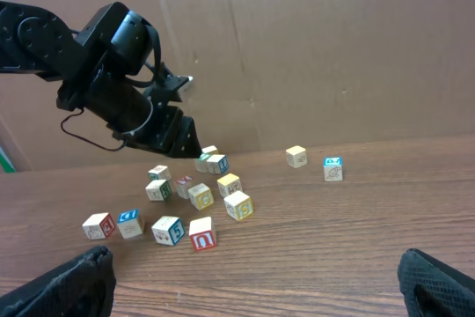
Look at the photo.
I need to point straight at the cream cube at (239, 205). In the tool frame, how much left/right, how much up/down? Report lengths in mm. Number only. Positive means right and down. [-37, +170]
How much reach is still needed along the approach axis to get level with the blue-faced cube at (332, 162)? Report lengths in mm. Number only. 362
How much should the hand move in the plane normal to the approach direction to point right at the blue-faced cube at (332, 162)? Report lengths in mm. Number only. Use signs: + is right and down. [+115, +136]
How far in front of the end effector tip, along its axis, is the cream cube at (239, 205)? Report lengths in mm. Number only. 285
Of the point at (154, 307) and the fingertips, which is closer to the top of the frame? the fingertips
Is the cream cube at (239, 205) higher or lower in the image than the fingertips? higher
